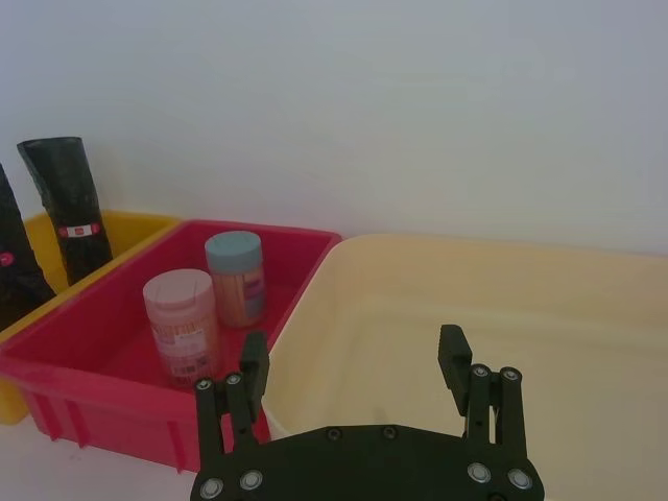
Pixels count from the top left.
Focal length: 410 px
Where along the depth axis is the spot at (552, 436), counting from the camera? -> approximately 0.271 m
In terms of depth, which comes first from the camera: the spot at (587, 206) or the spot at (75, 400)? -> the spot at (75, 400)
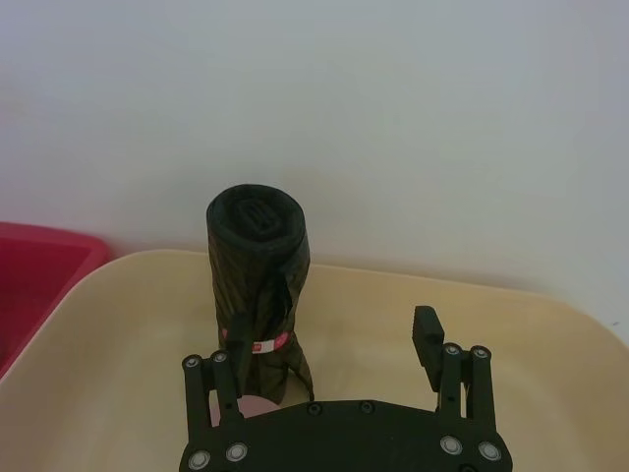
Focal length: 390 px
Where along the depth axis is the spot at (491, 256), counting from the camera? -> approximately 0.260 m
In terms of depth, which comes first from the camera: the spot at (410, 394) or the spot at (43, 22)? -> the spot at (43, 22)
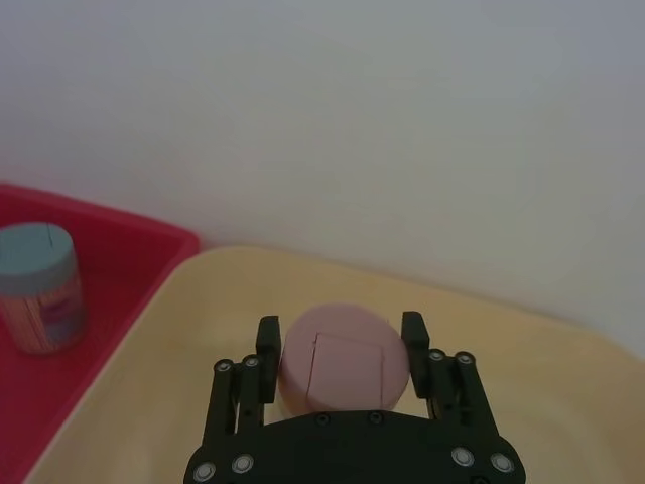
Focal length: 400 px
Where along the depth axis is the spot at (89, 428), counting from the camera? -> approximately 0.187 m
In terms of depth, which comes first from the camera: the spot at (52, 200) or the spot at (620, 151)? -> the spot at (620, 151)
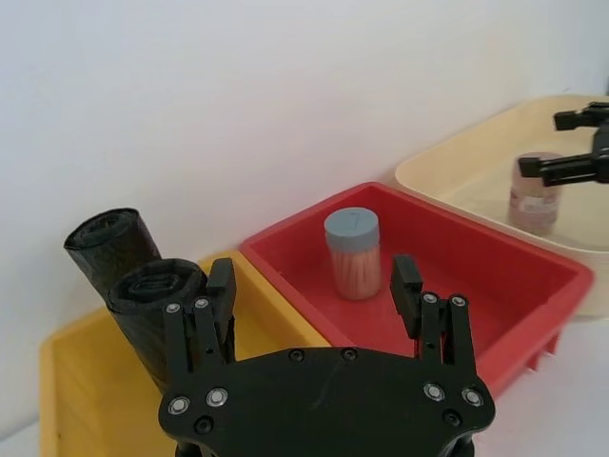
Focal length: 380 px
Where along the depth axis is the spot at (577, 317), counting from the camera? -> approximately 0.328 m
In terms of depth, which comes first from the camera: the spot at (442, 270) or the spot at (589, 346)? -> the spot at (589, 346)
